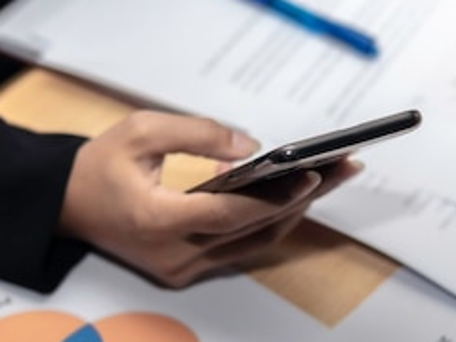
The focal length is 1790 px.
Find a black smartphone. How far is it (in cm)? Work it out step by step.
Position in the image: (310, 153)
Endpoints: (189, 192), (418, 117)
Span in pixels = sqrt((418 - 189)^2 + (192 - 117)^2) = 241 px
Real span ≈ 11.0 cm
Depth = focal length * real span / span in pixels = 1790 * 11.0 / 241 = 81.7 cm
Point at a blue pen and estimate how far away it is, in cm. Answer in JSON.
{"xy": [294, 12], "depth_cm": 105.0}
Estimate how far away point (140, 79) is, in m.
1.024
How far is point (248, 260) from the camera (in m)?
0.946
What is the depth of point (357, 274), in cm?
93.5
